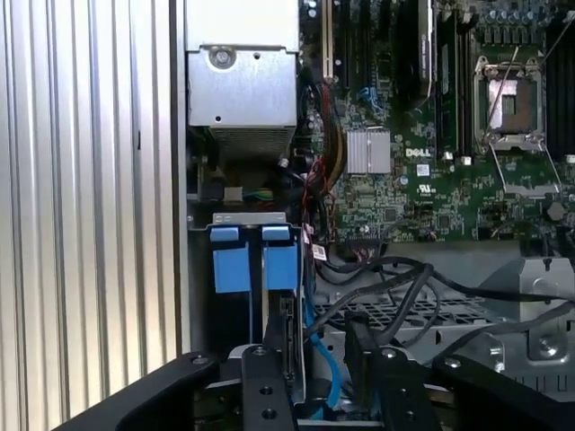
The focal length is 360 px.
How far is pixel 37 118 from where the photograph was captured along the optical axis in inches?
13.51

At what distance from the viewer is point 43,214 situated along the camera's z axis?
343 mm

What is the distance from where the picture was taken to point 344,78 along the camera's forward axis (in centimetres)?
35.6

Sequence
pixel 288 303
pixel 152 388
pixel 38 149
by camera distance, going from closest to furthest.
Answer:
pixel 152 388
pixel 288 303
pixel 38 149

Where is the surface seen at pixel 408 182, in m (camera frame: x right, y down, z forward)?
(0.125, -0.039, 0.367)

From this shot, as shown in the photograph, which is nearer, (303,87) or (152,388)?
(152,388)

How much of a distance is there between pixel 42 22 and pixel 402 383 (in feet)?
1.43

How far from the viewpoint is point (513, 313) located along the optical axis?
0.30 metres

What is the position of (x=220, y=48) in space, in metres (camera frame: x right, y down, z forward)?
(-0.038, -0.098, 0.203)

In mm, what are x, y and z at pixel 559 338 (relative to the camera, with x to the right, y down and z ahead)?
(230, 100, 297)

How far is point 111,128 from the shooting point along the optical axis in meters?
0.35

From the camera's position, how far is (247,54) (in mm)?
204

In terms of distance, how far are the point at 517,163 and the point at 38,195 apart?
0.49m

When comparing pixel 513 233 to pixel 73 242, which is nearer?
pixel 73 242

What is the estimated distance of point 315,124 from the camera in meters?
0.35

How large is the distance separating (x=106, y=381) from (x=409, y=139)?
0.39 metres

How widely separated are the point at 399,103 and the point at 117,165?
29.1 cm

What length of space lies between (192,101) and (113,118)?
19.7 cm

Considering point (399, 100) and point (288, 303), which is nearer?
point (288, 303)

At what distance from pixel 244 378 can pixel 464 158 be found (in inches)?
13.13

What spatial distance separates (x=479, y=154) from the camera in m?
0.37

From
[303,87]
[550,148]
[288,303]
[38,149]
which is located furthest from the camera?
[550,148]

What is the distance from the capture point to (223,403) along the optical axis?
10.4cm
